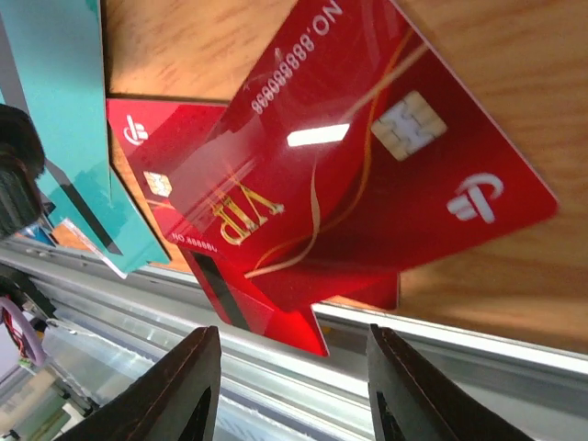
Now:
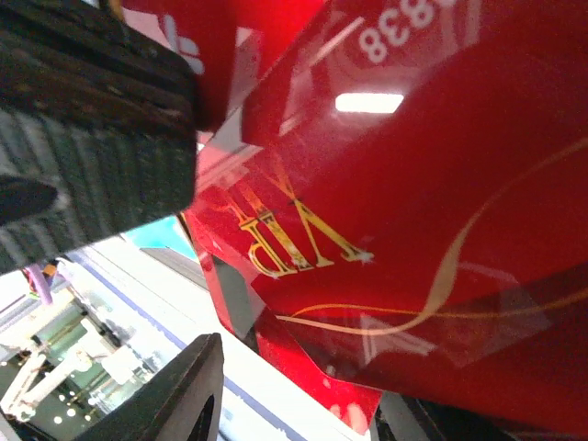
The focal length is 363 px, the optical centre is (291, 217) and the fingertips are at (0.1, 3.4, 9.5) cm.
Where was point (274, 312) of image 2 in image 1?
[243, 272]
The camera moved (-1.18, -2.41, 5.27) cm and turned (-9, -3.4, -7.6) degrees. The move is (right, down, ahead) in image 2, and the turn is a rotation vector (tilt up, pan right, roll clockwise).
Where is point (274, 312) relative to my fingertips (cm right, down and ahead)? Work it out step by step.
Match in image 1: (243, 272)
Lens distortion: small
With the camera's turn undone = (243, 272) rotated by (9, 3.4, 7.6) degrees = (262, 209)
Disparity in y = 209 - 312 = -103 px
Pixels from centre = 209 - 217 = -8 px
Depth = (focal length × move down - pixels from centre × move ahead) / disparity = (363 × (-2.41) - (-8) × 5.27) / (-103) = (-874.83 - (-42.16)) / (-103) = -832.67 / (-103) = 8.1 cm
Right of the camera = (x - centre x) × depth / focal length = (274 - 291) × 8.1 / 363 = -0.4 cm
Down from the camera = (y - centre y) × depth / focal length = (312 - 217) × 8.1 / 363 = 2.1 cm
From the fingertips = (right, down, depth) - fingertips = (-0.4, 2.1, 8.1) - (0.1, 3.4, 9.5) = (-0.5, -1.3, -1.4) cm
Between the fingers? maybe
